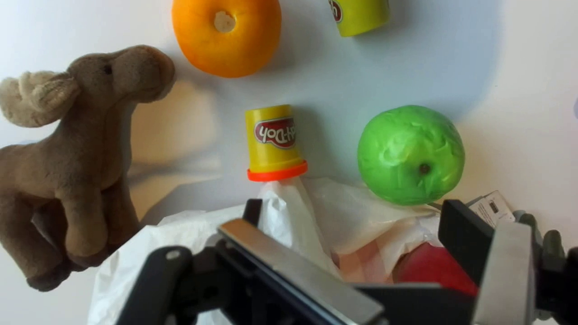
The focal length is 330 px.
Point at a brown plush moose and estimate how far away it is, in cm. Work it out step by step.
Position in the image: (86, 149)
Edge pixels: (87, 54), (87, 267)
Size in the image = 267 - 54 = 213 px
True size ~ 17.5 cm
Depth = focal length * true size / size in the image = 330 * 17.5 / 213 = 27.1 cm
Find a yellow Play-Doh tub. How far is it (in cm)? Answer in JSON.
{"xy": [273, 140], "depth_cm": 25.1}
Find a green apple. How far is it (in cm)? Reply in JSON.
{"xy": [411, 155], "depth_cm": 22.1}
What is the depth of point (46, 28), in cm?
27.1
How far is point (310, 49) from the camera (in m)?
0.278
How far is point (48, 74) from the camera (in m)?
0.235
